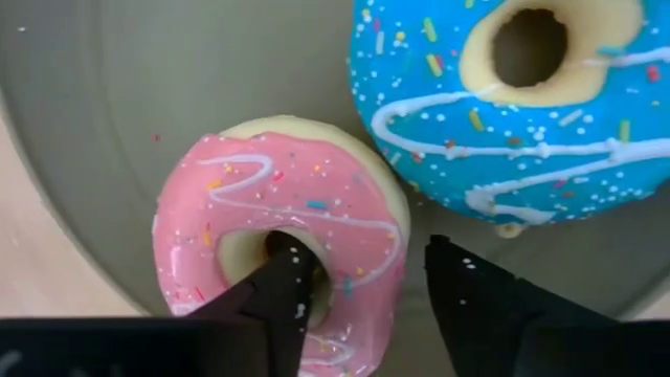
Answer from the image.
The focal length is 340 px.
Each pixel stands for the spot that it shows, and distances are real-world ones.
straight-line distance the point at (95, 107) to the point at (305, 361)	11.9 centimeters
proximity winner the point at (337, 196) vs the point at (95, 107)	the point at (337, 196)
Distance (the point at (625, 358), the point at (337, 196))	5.7 centimeters
Distance (the point at (263, 157), the point at (260, 227))	1.8 centimeters
camera range to the point at (625, 358)	4.1 centimeters
range to the point at (486, 235)	10.8 centimeters
distance from camera to the point at (260, 227)	8.6 centimeters
